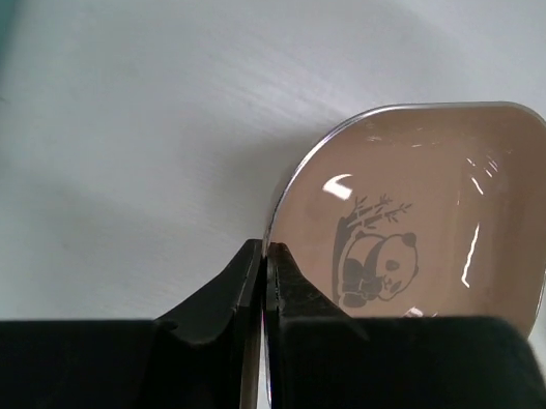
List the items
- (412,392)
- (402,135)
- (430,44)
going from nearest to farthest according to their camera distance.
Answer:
(412,392) → (402,135) → (430,44)

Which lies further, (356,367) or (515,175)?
(515,175)

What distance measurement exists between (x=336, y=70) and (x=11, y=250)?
0.676 ft

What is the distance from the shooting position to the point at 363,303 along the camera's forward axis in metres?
0.186

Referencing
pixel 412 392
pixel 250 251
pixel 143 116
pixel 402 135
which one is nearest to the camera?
pixel 412 392

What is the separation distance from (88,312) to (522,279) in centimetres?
23.1

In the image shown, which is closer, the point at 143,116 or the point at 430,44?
the point at 143,116

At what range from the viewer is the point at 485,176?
7.30 inches

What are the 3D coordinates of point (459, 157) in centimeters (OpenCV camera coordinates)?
(8.5, -2.1, 18.1)

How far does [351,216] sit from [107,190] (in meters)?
0.134

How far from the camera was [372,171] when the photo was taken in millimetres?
173

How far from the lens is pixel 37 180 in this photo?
0.711 feet

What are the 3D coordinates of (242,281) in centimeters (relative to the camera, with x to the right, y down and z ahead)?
(-0.8, 1.9, 10.2)

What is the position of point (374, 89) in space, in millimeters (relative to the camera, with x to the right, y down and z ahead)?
(61, -69, 242)

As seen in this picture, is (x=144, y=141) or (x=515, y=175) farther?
(x=144, y=141)

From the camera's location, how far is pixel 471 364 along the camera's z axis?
31 millimetres

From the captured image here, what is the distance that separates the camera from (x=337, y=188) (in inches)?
6.73

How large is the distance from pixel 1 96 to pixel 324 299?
0.675 ft

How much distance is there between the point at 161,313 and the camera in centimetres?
23.8

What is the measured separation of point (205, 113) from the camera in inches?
8.93

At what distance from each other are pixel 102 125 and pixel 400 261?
16.9cm

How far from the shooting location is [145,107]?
0.725 feet

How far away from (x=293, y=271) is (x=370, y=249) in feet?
0.267
